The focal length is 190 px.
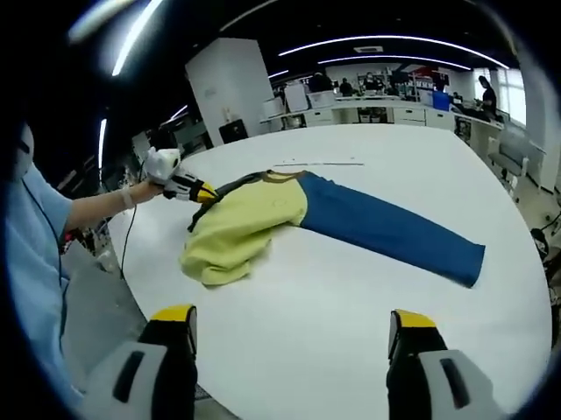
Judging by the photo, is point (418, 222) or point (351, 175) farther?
point (351, 175)

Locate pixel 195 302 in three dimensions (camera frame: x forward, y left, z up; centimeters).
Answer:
(24.2, 14.5, -12.1)

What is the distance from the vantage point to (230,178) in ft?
2.09

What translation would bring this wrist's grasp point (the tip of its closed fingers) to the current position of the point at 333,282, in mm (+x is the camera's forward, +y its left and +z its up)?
(93, -44, -18)

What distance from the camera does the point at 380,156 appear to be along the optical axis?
1.569ft

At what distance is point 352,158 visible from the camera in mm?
500

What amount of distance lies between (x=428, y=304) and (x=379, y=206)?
7.67 inches

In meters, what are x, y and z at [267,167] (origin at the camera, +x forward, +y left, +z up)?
(0.609, 0.075, 0.194)

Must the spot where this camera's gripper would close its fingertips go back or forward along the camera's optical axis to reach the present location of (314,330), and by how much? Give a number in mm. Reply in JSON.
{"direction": "forward", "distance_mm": 50}

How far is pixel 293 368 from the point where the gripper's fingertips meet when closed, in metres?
0.10

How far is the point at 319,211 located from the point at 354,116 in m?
4.60

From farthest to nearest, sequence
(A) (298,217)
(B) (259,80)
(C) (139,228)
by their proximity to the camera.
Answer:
(B) (259,80)
(C) (139,228)
(A) (298,217)

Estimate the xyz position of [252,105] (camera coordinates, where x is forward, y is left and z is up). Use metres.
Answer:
(2.455, 0.599, 1.890)

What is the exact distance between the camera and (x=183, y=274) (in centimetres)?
29.9

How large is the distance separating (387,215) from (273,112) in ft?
8.46

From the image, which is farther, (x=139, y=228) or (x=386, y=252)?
(x=139, y=228)

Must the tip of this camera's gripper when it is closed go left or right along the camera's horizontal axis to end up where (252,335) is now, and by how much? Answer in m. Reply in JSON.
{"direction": "left", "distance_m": 0.055}

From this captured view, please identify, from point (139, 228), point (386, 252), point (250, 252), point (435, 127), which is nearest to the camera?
point (386, 252)

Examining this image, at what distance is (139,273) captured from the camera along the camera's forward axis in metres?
0.34

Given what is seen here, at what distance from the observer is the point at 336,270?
0.23m

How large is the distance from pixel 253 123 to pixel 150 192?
8.825 ft

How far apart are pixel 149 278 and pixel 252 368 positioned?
315mm

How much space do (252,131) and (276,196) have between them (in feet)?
8.56

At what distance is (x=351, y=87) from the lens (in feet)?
13.92

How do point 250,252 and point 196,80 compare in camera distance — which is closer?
point 250,252

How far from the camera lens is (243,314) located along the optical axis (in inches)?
8.38

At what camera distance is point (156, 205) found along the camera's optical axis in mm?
713
